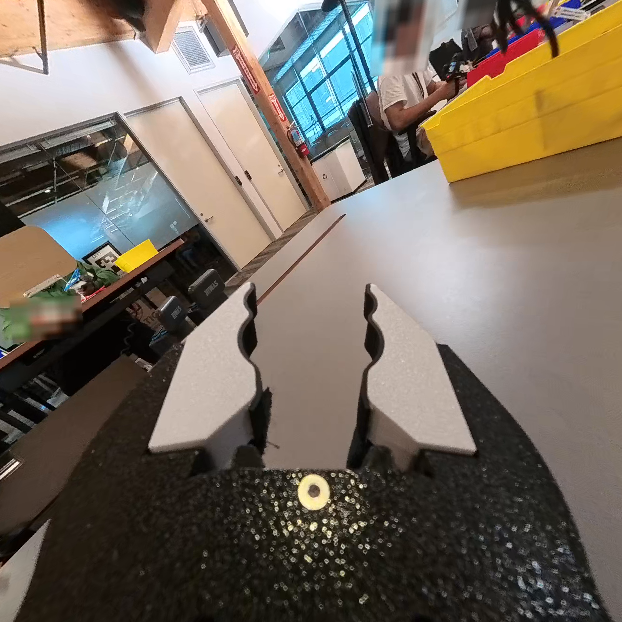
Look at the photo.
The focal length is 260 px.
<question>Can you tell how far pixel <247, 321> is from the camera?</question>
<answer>0.102 meters or so.</answer>
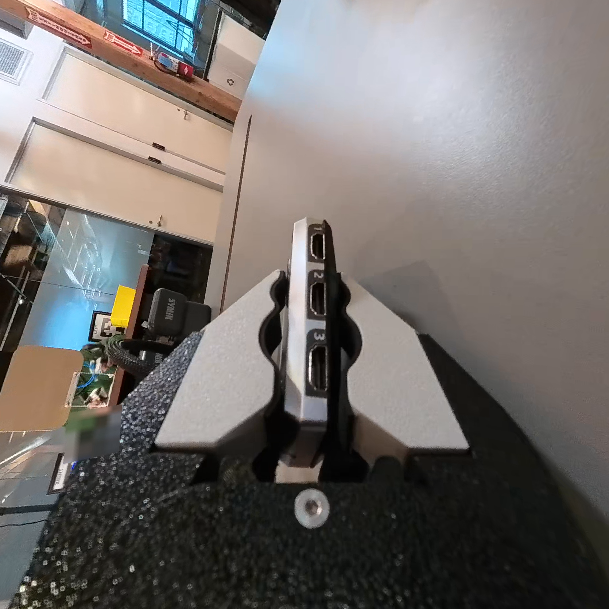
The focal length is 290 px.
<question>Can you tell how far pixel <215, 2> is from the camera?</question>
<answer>3.847 meters or so.</answer>
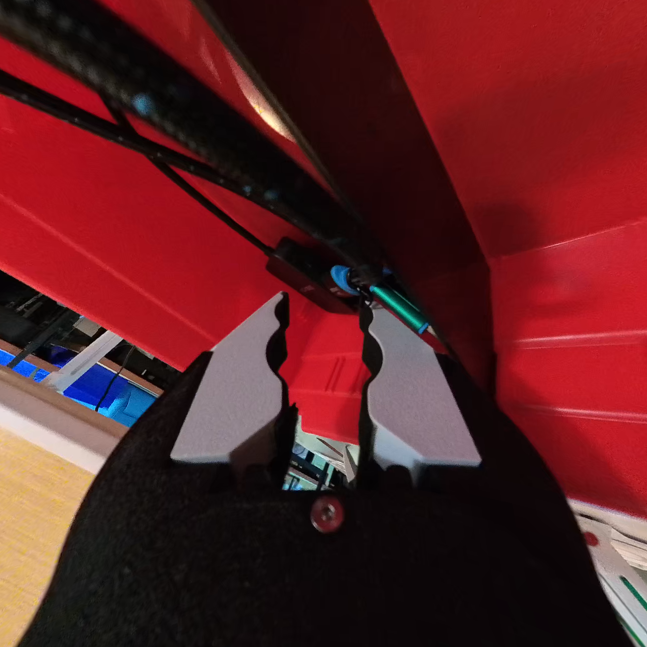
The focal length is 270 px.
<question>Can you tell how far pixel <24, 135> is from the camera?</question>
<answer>0.122 meters or so.</answer>
